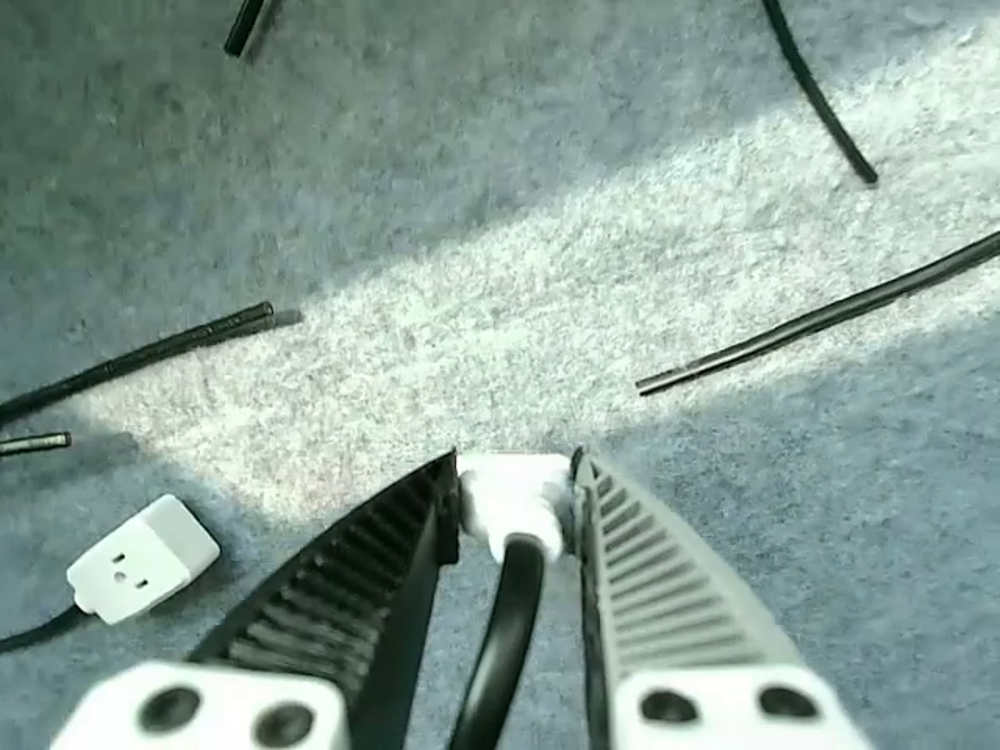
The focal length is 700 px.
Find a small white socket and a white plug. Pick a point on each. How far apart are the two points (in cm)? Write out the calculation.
Small white socket: at (142, 557), depth: about 23.9 cm
White plug: at (511, 497), depth: about 12.9 cm
Gap across the image: about 12.9 cm
Depth gap = 23.9 - 12.9 = 11.0 cm
Distance = sqrt(gap across the image^2 + depth gap^2) = sqrt(12.9^2 + 11.0^2) = 17.0 cm
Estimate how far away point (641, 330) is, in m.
0.225
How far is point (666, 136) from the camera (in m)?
0.211
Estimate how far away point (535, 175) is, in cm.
21.8
